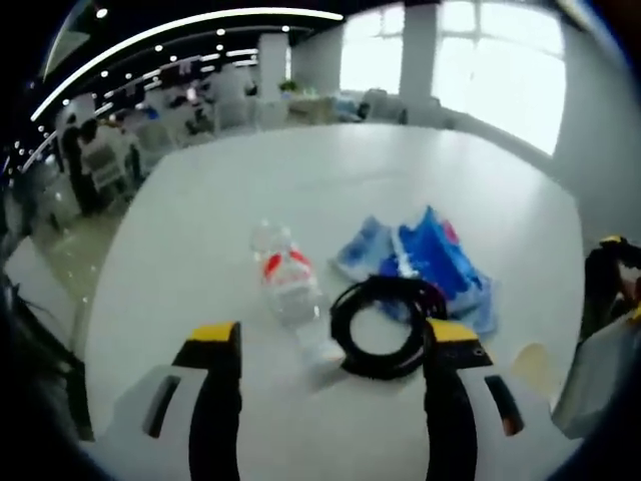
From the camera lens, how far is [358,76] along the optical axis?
3307mm

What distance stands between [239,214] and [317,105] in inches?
135.44

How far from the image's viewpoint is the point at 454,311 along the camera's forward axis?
0.184 meters

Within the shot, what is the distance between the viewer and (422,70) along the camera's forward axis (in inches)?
82.32

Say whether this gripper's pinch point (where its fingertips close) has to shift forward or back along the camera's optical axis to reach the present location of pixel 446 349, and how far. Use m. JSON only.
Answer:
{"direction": "back", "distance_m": 0.053}

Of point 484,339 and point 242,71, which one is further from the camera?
point 242,71

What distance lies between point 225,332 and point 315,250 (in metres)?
0.202

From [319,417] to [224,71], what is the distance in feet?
8.863

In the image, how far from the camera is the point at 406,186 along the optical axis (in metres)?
0.453

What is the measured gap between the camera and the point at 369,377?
0.147 meters

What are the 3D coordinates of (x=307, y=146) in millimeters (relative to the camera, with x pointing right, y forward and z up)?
(-69, 653, 287)

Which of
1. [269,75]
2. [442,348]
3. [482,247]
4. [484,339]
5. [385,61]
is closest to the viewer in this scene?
[442,348]

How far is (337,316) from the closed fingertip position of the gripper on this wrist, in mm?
78

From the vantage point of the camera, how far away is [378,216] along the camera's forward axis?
0.355 m

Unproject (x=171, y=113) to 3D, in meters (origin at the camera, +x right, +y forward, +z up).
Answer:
(-1.618, 1.470, 1.243)

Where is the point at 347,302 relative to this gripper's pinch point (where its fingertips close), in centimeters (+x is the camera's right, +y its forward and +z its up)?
(2.1, 8.2, -1.7)

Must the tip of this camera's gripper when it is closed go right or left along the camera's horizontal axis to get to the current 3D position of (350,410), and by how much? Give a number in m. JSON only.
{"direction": "right", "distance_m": 0.020}

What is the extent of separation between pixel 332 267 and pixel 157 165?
31.04 inches

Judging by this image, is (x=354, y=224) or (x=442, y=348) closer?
(x=442, y=348)

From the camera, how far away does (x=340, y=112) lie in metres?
2.581

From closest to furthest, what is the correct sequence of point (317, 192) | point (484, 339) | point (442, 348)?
point (442, 348) → point (484, 339) → point (317, 192)

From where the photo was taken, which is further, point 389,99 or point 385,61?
point 385,61

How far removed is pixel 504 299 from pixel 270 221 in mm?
378

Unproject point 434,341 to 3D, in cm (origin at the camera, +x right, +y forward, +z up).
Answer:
(4.8, 8.0, -4.8)

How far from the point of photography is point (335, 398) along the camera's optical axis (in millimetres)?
144

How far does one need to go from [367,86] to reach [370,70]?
341 mm

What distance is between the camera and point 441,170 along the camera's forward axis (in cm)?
56.3
